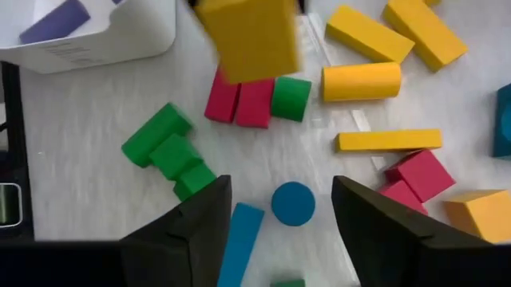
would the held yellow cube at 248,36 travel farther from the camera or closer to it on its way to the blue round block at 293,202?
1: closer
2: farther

2: farther

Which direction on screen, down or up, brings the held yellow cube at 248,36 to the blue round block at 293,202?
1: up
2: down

2: down

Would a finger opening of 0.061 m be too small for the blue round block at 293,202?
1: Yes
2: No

2: No

